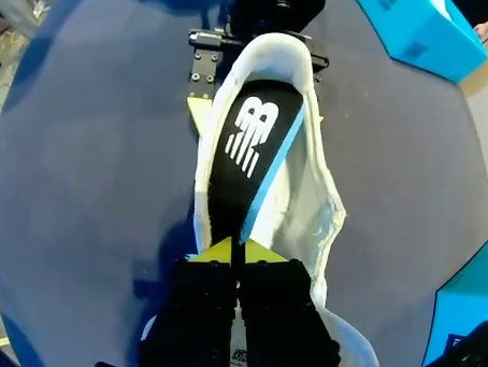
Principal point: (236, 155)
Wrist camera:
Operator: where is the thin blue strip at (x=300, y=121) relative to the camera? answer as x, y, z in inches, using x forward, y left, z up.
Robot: (5.1, -1.4, 0.8)
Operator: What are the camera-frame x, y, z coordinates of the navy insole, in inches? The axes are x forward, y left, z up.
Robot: (5.1, -0.6, 0.8)
